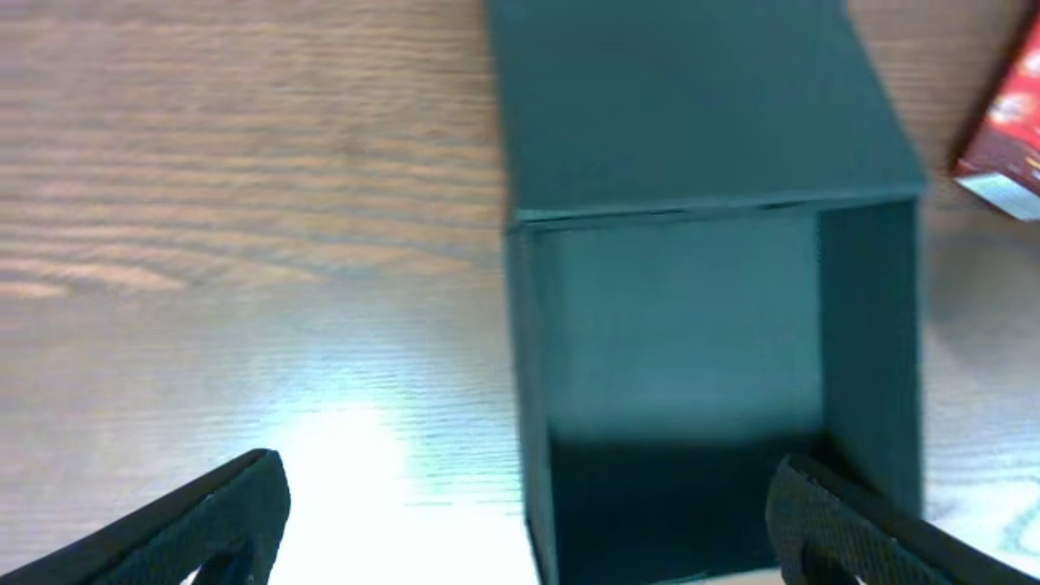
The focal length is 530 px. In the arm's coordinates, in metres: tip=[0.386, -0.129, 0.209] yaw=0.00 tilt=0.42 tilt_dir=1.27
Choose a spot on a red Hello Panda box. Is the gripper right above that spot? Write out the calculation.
Red Hello Panda box: pixel (998, 164)
Going straight down, the gripper lands at: (472, 331)
Gap right in the image: about 0.321 m
Gap up in the image: about 0.104 m
Image right, in the arm's axes = (cos(yaw), sin(yaw)) = (cos(0.00), sin(0.00)) = (1.000, 0.000)
Image up, in the arm's axes = (-sin(yaw), cos(yaw)) = (0.000, 1.000)
Move = gap right * image right + gap up * image up = 0.321 * (1.000, 0.000) + 0.104 * (0.000, 1.000) = (0.321, 0.104) m
Goal = tip + move = (0.386, -0.129) + (0.321, 0.104) = (0.707, -0.025) m
Distance to move = sqrt(0.321^2 + 0.104^2) = 0.337 m
Lined up (within 0.02 m)? 0.337 >= 0.02, so no
